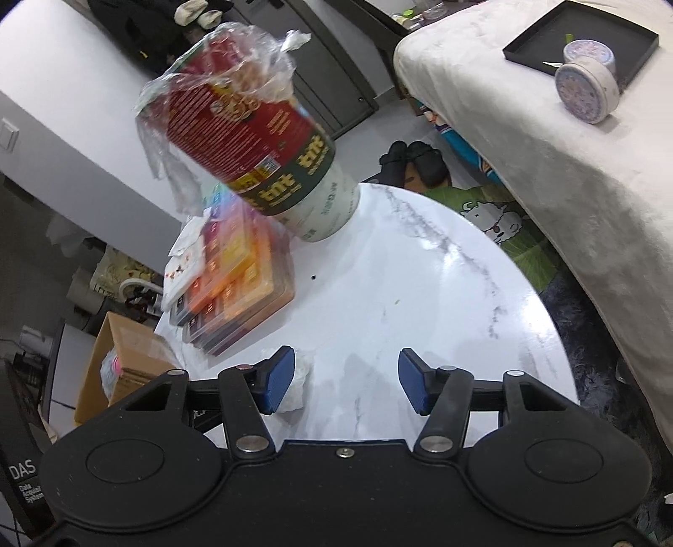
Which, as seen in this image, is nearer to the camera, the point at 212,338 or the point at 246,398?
the point at 246,398

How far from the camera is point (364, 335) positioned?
227 millimetres

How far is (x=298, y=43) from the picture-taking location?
0.18 meters

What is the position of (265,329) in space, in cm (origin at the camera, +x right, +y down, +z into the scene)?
(-7.6, 4.9, 29.0)

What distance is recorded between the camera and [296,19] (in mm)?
1154

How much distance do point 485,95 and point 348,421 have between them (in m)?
0.77

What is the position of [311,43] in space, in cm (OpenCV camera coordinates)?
(-17.5, -120.0, 127.7)

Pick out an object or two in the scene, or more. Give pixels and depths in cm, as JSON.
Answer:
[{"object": "worktop", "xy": [421, 295], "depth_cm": 21.5}]

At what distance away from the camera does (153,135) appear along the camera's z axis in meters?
0.18

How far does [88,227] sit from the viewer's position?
0.75 meters

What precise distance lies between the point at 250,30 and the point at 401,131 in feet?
4.67

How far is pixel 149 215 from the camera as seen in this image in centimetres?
82.1

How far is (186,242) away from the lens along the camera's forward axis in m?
0.33

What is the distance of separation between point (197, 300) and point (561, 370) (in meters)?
0.30

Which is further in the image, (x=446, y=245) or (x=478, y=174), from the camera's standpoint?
(x=478, y=174)

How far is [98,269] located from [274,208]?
1.11 m

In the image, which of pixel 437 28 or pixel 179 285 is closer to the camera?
pixel 179 285

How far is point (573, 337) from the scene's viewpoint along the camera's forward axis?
26.46 inches
